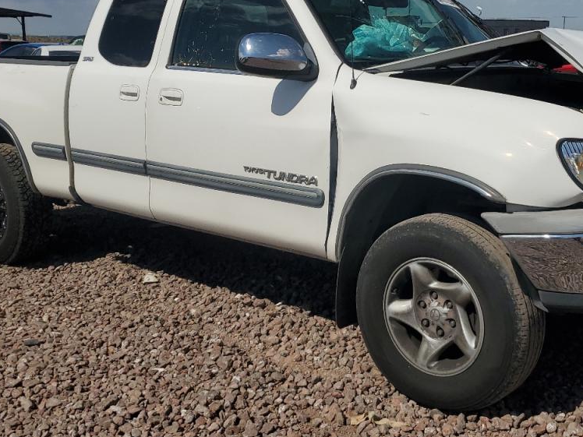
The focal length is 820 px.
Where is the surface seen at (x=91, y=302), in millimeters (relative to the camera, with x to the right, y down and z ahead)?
(-1190, 499, 5035)

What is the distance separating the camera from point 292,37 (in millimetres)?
3978

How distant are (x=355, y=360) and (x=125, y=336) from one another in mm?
1266

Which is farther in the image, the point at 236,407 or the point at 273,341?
the point at 273,341

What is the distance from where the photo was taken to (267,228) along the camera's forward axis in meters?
4.05

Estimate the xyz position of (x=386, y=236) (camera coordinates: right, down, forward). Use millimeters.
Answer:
(407, 76, 3464)

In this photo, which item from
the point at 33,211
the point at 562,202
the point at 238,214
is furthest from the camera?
the point at 33,211

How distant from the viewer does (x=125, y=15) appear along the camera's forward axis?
16.1ft

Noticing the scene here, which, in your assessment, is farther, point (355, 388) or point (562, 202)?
point (355, 388)

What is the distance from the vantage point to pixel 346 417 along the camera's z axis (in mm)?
3506

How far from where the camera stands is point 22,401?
12.3 feet

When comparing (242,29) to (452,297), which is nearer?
(452,297)

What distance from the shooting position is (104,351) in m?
4.29

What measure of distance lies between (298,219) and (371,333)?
668 mm

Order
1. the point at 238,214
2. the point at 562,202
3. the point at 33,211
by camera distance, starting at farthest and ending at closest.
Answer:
the point at 33,211 > the point at 238,214 > the point at 562,202

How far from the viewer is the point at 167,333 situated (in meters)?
4.48

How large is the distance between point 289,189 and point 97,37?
1.88 m

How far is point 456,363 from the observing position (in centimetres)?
337

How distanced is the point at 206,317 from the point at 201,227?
1.84 feet

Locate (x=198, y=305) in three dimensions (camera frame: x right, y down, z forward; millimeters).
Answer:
(-540, 507, 4866)

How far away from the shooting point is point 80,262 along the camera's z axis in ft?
19.2

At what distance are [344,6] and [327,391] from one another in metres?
1.93

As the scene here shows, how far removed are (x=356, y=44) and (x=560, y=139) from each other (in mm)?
1334
